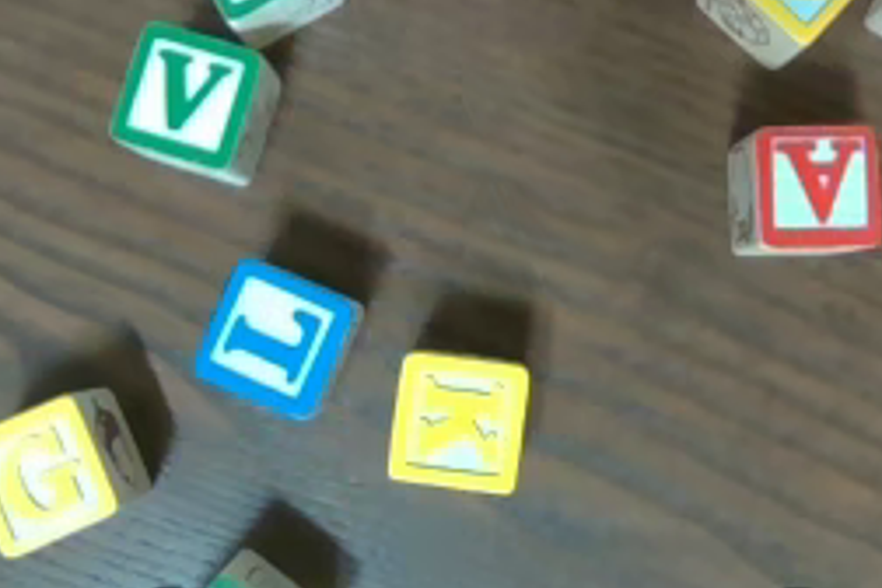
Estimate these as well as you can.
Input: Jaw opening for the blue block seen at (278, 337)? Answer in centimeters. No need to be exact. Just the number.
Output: 3
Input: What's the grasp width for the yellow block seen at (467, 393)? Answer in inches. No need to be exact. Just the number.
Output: 1
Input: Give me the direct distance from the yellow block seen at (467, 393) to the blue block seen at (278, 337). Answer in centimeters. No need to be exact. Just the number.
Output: 5
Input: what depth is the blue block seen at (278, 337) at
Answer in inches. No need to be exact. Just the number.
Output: 10
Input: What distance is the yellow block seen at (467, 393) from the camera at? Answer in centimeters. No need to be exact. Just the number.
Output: 27
